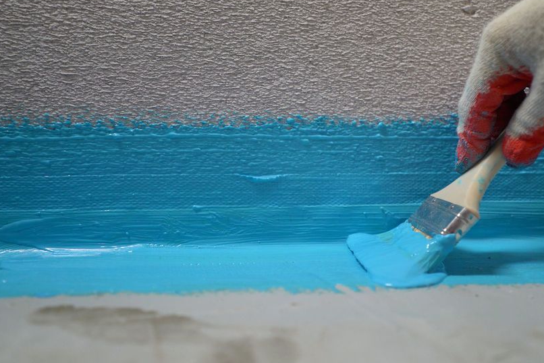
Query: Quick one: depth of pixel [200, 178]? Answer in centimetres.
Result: Pixel [200, 178] appears at a camera distance of 44 cm.
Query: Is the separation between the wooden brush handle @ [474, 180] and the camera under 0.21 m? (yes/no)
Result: no
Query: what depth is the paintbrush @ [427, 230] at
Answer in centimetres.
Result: Measured from the camera, the paintbrush @ [427, 230] is 40 cm away.
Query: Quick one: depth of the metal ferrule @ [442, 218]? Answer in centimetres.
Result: The metal ferrule @ [442, 218] sits 40 cm from the camera.
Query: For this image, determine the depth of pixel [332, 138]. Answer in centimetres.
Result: The distance between the lens and pixel [332, 138] is 45 cm.
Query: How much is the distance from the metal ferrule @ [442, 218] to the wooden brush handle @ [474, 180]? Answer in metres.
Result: The segment joining the metal ferrule @ [442, 218] and the wooden brush handle @ [474, 180] has a length of 0.04 m.
